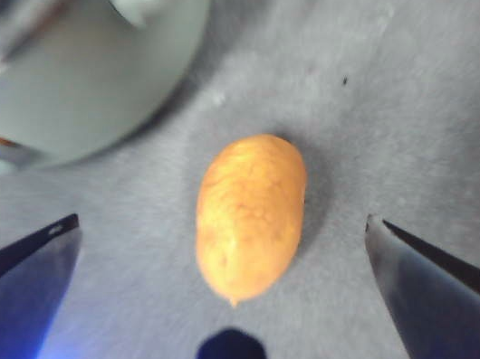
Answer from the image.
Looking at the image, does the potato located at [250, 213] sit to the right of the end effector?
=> Yes.
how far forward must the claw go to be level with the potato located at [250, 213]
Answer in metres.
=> 0.057 metres.
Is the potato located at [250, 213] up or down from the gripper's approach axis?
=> Down.
